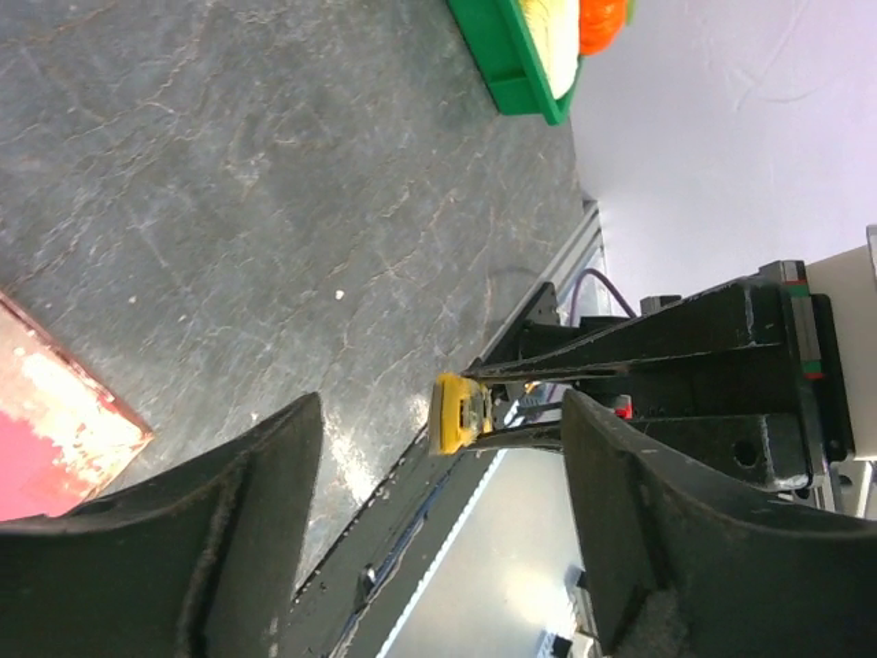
Operator: How much left-right adjustment before the fingers are lined up with the green plastic tray at (x=495, y=30)?
A: right by 0.044 meters
B: left by 0.044 meters
Robot: A: right by 0.044 meters
Operator: How much more must the gripper move forward for its fingers to be level with the green plastic tray at (x=495, y=30)?
A: 0.386 meters
B: 0.179 meters
Robot: A: 0.386 meters
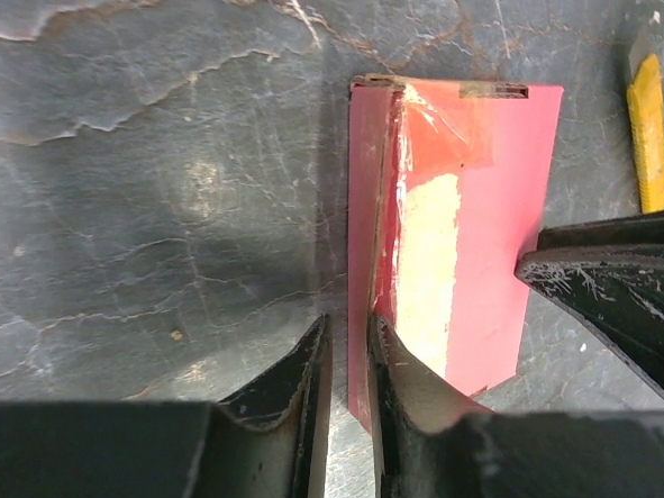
Operator: How much left-right adjustment before the fingers are lined up with the yellow utility knife at (x=646, y=109)?
A: right by 0.157 meters
B: left by 0.157 meters
Robot: A: right by 0.157 meters
Operator: How much more must the gripper move forward for its fingers to be level with the yellow utility knife at (x=646, y=109)?
A: 0.131 meters
B: 0.371 meters
C: 0.262 meters
D: 0.186 meters
Robot: A: 0.131 meters
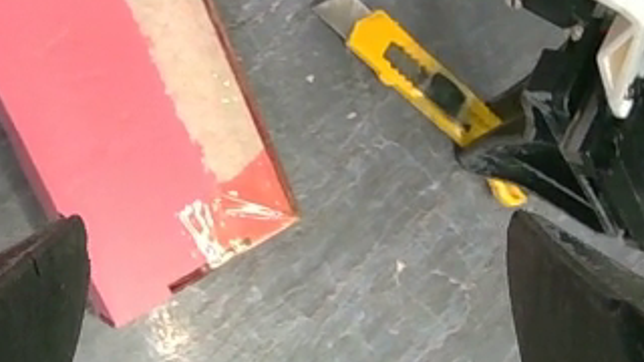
Operator: How much left-right adjustment before the fingers are lined up with the yellow utility knife at (x=377, y=39)?
A: left by 0.034 meters
B: right by 0.034 meters
Robot: B: right by 0.034 meters
Operator: How much more must the gripper move forward for its fingers to be level with the yellow utility knife at (x=377, y=39)?
A: 0.168 meters
B: 0.036 meters
C: 0.360 meters
D: 0.078 meters
Robot: A: 0.168 meters
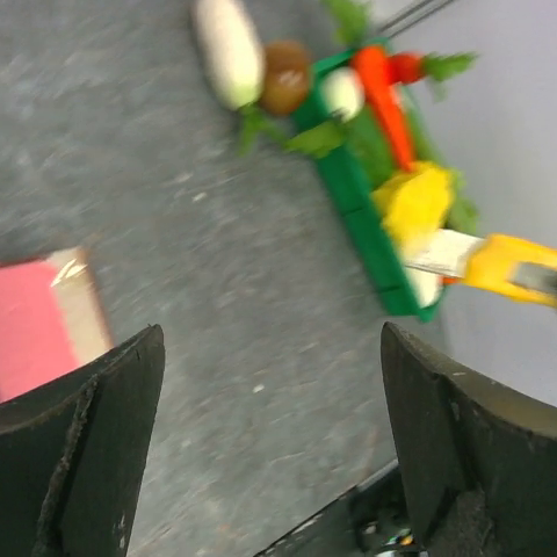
Operator: How much left-right adjustment before the fingers are lined up with the yellow utility knife at (x=520, y=269)?
A: right by 0.094 meters
B: left by 0.094 meters
Robot: A: right by 0.094 meters
Operator: How much more must the gripper move forward for its fingers to be level with the yellow utility knife at (x=520, y=269)?
A: 0.063 meters
B: 0.031 meters
Robot: B: 0.031 meters
